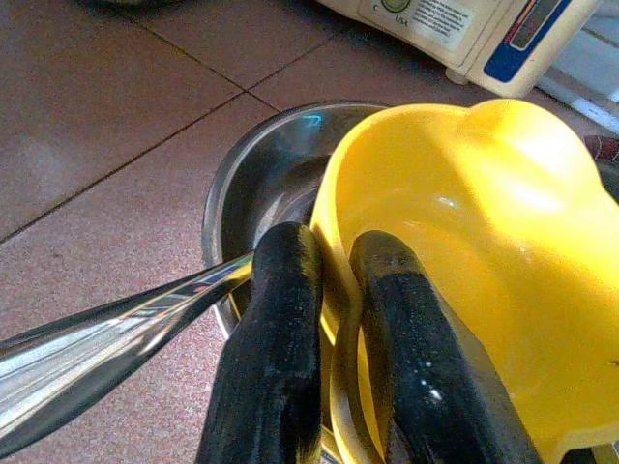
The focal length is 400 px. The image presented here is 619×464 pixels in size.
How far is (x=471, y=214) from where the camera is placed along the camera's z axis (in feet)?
0.55

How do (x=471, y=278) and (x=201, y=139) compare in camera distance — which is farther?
(x=201, y=139)

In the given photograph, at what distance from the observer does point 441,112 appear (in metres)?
0.14

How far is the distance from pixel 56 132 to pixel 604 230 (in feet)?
0.74

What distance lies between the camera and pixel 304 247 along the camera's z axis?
0.09m

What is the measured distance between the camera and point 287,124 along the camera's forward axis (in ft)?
0.61

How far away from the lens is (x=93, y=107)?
187 mm

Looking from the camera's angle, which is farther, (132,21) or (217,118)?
(132,21)

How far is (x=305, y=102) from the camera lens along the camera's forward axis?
0.748ft

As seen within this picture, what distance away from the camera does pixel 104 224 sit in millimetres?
153

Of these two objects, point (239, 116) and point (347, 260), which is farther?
point (239, 116)

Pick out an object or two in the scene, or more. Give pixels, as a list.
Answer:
- shiny metal handle [117, 333]

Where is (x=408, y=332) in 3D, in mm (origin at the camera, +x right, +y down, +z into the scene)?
(15, 16, 62)

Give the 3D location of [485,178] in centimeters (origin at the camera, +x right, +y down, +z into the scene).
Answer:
(7.2, -2.2, 16.2)

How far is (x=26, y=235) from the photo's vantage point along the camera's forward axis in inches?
5.64

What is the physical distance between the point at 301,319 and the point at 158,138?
0.15m

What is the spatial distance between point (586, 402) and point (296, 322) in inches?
4.47

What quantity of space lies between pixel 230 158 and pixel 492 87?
17.5cm
